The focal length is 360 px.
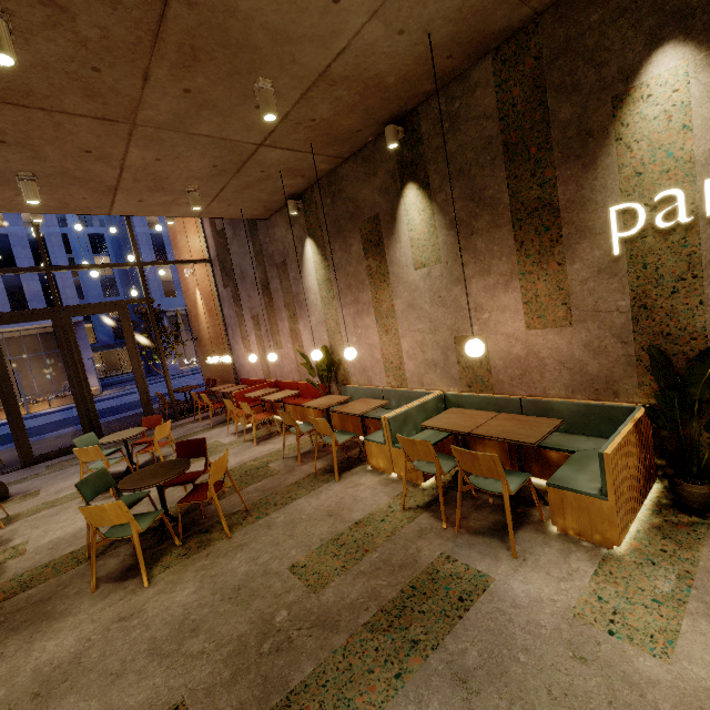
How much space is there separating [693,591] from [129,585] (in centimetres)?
455

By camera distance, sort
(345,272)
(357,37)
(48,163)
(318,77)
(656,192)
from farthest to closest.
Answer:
(345,272)
(48,163)
(318,77)
(357,37)
(656,192)

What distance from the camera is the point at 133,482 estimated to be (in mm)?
3945

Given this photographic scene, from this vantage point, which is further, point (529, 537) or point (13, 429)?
point (13, 429)

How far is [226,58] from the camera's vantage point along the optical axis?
3193 millimetres

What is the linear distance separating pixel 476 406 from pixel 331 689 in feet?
11.3

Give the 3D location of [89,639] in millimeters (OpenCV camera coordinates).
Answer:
(-2118, 2268, 2830)

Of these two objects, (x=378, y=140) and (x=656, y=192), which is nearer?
(x=656, y=192)

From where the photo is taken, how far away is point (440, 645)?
2.25 metres

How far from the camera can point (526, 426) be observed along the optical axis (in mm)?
3473

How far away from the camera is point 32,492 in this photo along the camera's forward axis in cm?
659

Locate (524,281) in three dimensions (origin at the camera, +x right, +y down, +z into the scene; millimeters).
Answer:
(1916, -835, 4020)

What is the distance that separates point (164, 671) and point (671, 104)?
5.69 metres

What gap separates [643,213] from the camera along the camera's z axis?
310 centimetres

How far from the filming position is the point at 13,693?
2.47 metres

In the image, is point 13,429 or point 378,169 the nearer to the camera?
point 378,169

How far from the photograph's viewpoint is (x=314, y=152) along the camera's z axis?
17.4ft

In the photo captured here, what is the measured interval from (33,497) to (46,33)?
6991mm

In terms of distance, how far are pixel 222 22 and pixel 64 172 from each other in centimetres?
322

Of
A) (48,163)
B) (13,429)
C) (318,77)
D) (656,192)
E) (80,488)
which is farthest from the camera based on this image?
(13,429)

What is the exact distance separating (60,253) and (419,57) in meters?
33.8

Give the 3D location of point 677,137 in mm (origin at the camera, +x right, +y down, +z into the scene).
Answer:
(2599, -1758, 2863)

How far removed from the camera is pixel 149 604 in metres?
3.10
